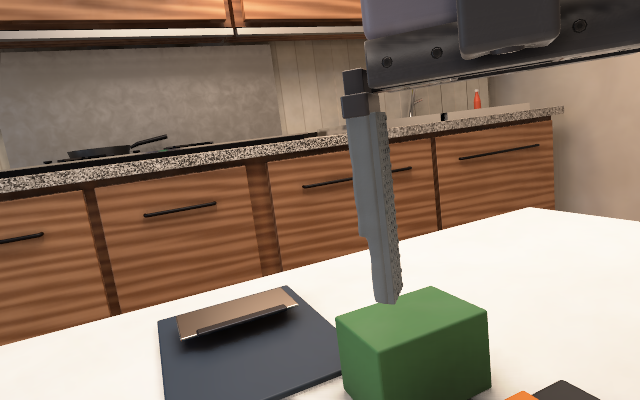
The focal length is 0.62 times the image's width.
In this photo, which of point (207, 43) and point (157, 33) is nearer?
point (157, 33)

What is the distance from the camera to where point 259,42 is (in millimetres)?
2315

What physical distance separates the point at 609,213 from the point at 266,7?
96.73 inches

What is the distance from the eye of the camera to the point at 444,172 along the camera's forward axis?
7.340 ft

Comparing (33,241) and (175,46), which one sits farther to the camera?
(175,46)

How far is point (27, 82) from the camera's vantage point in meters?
1.881

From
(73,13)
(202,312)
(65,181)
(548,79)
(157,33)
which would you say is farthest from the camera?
(548,79)

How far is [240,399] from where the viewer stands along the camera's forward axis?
0.299 m

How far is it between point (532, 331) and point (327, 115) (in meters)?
2.281

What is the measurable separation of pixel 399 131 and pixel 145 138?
4.356ft

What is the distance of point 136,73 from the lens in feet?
6.763

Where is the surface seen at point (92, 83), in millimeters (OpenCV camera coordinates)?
(-1128, -578, 1987)

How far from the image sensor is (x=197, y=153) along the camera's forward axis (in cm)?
166.4

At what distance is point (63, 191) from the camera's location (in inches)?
60.74

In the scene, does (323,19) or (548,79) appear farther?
(548,79)

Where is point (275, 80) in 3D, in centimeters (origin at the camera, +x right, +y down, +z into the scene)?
(-26.4, -70.9, 237.5)

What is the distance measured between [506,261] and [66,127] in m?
2.113

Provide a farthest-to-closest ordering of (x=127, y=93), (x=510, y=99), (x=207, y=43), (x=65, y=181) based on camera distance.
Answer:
(x=510, y=99), (x=207, y=43), (x=127, y=93), (x=65, y=181)

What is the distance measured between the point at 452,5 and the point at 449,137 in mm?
2190

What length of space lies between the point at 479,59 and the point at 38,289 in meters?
1.798

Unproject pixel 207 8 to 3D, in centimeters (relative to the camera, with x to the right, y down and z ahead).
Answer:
(-52.1, -88.7, 185.6)

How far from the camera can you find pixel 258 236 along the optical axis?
6.160ft

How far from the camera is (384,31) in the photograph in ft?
0.560
